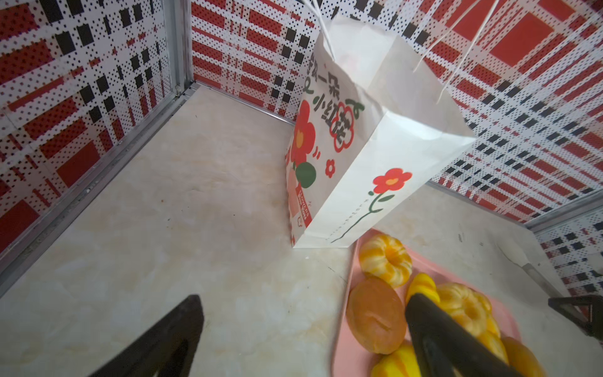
Tell me the along-axis distance from the gripper's tips to the paper bag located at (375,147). Use centimeters.
Answer:
12 centimeters
Measure how far the dark brown bun is from the gripper's fingertips. Use centimeters.
Answer:
26 centimeters
what sideways move puts the gripper in line with the paper bag in centimeters?
Answer:
6 centimeters to the right
